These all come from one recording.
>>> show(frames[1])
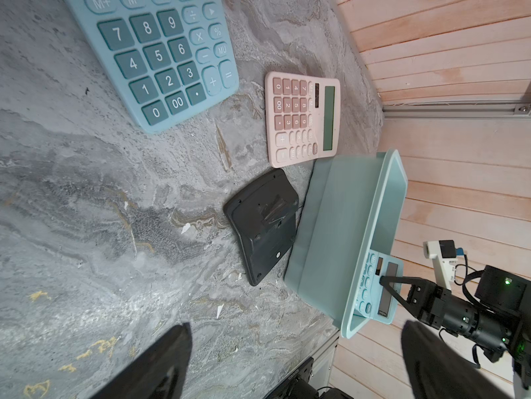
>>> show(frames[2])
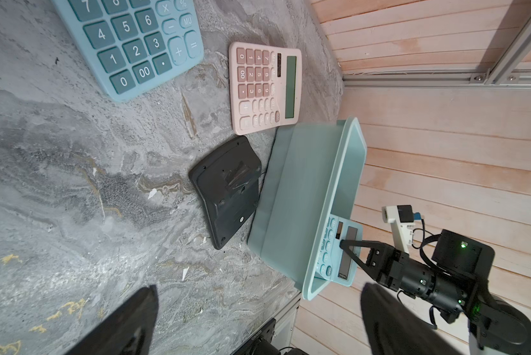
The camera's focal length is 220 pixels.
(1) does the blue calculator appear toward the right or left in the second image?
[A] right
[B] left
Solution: B
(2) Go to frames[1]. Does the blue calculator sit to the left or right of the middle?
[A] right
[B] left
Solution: B
